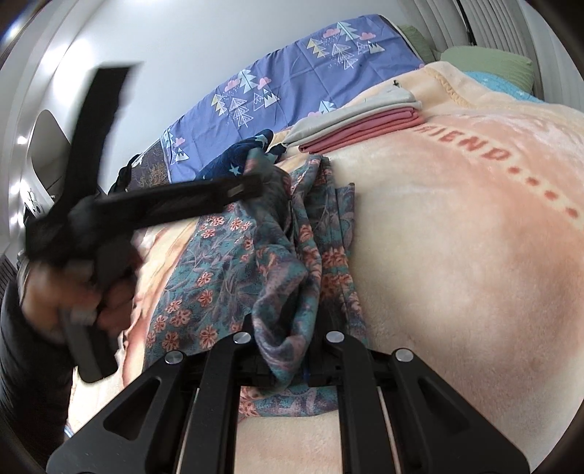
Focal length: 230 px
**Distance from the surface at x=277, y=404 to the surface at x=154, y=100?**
166.8 cm

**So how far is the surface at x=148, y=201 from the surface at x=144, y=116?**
165.6 cm

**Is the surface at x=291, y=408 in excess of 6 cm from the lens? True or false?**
true

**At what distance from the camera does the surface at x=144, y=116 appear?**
113.5 cm

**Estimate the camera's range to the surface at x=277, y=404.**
10.7 cm

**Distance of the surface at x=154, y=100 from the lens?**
107.0 cm

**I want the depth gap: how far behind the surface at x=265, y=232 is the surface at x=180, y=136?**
99.4 cm

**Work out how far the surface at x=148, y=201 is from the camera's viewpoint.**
7.8 cm

